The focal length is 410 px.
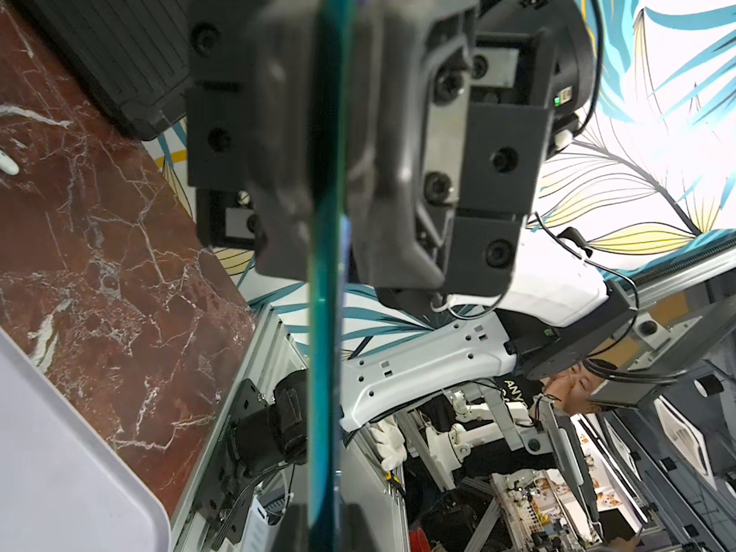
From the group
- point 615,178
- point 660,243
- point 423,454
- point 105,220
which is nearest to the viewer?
point 105,220

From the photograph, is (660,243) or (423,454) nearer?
(660,243)

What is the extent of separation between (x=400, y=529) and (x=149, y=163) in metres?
0.849

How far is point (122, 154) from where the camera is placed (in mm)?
527

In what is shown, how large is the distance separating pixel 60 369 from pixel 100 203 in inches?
8.22

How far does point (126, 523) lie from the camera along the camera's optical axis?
1.012 ft

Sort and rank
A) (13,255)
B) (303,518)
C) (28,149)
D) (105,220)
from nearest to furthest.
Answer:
(303,518) → (13,255) → (28,149) → (105,220)

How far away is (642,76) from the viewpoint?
621 mm

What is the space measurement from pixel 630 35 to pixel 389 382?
545 millimetres

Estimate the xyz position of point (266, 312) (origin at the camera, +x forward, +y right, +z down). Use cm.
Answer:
(74.3, -19.2, 6.5)

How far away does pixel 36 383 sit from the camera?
0.283 m

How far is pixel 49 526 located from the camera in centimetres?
25.5

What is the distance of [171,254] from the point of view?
53.5cm

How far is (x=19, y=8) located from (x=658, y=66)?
2.724 feet

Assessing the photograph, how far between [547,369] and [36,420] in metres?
0.455

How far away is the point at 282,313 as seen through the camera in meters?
0.779

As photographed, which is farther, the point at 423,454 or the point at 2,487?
the point at 423,454

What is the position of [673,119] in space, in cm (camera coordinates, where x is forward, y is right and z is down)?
(65.0, 43.5, -21.0)

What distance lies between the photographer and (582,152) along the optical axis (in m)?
0.659

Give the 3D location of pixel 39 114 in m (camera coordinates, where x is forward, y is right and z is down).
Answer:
(0.413, -0.362, -0.166)

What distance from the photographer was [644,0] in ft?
1.912

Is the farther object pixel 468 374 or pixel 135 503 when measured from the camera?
pixel 468 374
